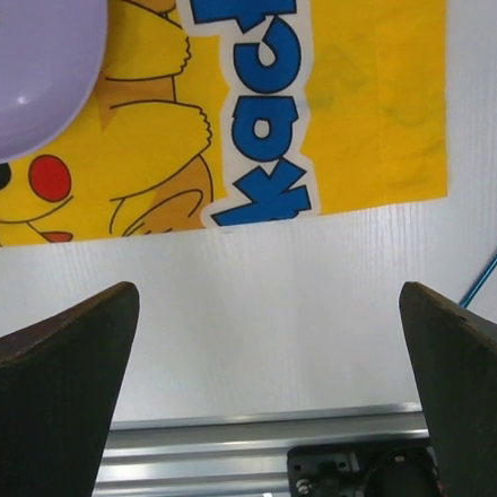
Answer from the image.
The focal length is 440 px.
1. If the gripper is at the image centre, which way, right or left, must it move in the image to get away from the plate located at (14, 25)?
right
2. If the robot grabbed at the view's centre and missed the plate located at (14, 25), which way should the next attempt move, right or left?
left
